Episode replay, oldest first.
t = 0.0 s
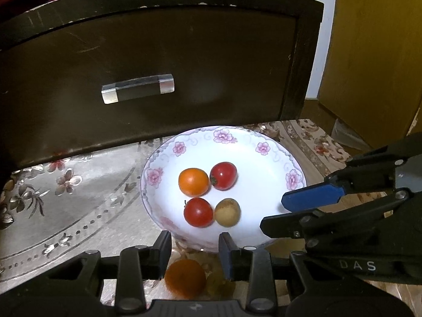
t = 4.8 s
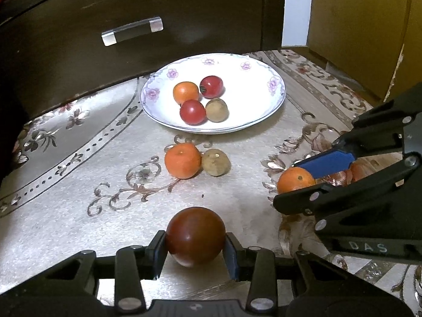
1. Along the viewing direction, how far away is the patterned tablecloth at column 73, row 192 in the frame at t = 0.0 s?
about 26.2 centimetres
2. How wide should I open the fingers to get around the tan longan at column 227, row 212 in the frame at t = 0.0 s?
about 2.8 centimetres
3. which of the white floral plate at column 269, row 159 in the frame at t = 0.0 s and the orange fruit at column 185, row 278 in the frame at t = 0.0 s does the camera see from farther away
the white floral plate
